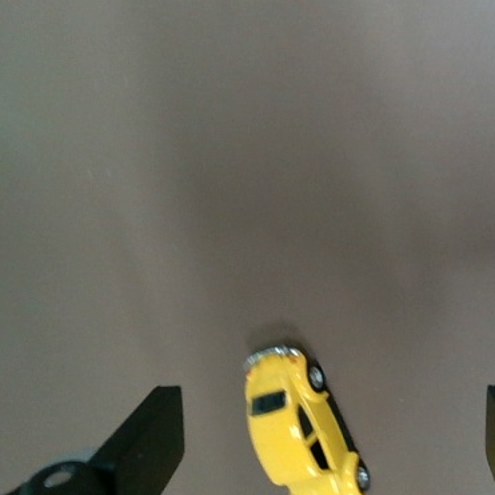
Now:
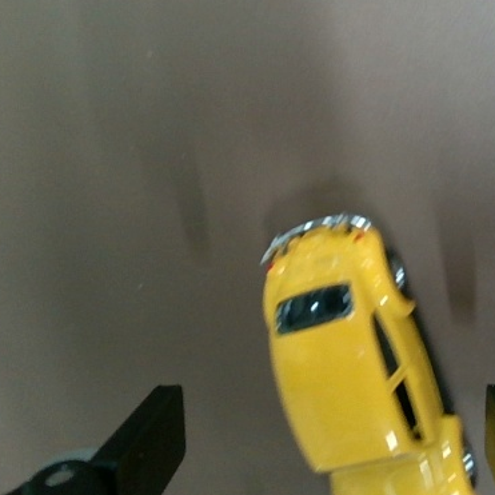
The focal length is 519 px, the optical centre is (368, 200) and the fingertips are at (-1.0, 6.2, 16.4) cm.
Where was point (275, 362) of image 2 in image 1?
[251, 429]
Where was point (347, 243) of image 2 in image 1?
[286, 365]
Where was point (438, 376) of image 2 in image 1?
[343, 430]
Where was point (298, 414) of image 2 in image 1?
[263, 458]
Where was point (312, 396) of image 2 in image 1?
[269, 450]
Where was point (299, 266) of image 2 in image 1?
[262, 377]
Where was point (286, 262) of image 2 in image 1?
[255, 373]
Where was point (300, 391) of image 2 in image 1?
[264, 447]
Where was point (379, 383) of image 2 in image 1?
[301, 443]
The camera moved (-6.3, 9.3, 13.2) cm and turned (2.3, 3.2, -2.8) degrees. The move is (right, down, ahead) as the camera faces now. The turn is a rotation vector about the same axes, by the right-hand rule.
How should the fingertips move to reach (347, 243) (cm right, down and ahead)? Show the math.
Match in image 1: (286, 365)
Lens distortion: small
Without the rotation = (286, 365) rotated by (-2.3, -3.2, 2.8) degrees = (246, 385)
Parallax in y = 385 - 243 = 142 px
Pixels from centre = 385 - 200 = 185 px
Depth = (focal length × move down - pixels from centre × move ahead) / parallax = (519 × 9.3 - 185 × 13.2) / 142 = (4826.7 - 2442) / 142 = 2384.7 / 142 = 16.8 cm
Right of the camera = (x - centre x) × depth / focal length = (347 - 368) × 16.8 / 519 = -0.7 cm
Down from the camera = (y - centre y) × depth / focal length = (243 - 200) × 16.8 / 519 = 1.4 cm
From the fingertips = (right, down, depth) - fingertips = (-0.7, 1.4, 16.8) - (-1.0, 6.2, 16.4) = (0.3, -4.8, 0.4) cm
Is that point where the fingertips would close? no
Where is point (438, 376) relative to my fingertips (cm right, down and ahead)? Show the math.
Match in image 1: (343, 430)
Lens distortion: small
Without the rotation = (343, 430) rotated by (-2.3, -3.2, 2.8) degrees = (301, 454)
Parallax in x = 301 - 438 = -137 px
Pixels from centre = 301 - 368 = -67 px
Depth = (focal length × move right - pixels from centre × move ahead) / parallax = (519 × (-6.3) - (-67) × 13.2) / (-137) = (-3269.7 - (-884.4)) / (-137) = -2385.3 / (-137) = 17.4 cm
Right of the camera = (x - centre x) × depth / focal length = (438 - 368) × 17.4 / 519 = 2.3 cm
Down from the camera = (y - centre y) × depth / focal length = (376 - 200) × 17.4 / 519 = 5.9 cm
From the fingertips = (right, down, depth) - fingertips = (2.3, 5.9, 17.4) - (-1.0, 6.2, 16.4) = (3.3, -0.3, 1.0) cm
Is that point where the fingertips would close? maybe
